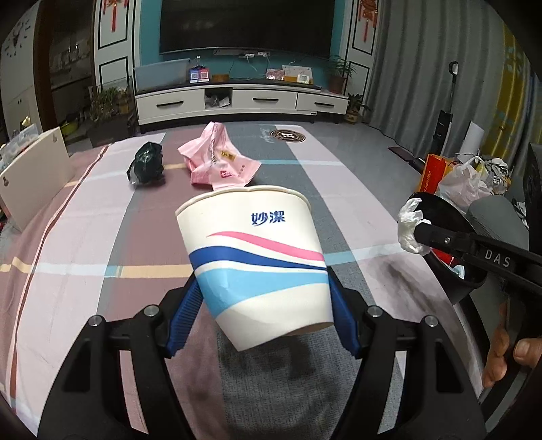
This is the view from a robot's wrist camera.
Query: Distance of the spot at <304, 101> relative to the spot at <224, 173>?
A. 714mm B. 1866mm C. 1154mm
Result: B
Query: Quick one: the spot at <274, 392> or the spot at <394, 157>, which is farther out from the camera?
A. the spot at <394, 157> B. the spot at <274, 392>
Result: A
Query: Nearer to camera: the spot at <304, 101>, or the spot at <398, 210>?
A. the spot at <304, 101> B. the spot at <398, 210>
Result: B
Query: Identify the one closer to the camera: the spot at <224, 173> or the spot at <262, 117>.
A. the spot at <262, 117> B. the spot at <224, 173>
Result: B
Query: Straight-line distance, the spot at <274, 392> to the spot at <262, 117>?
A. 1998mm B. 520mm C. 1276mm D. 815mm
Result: A
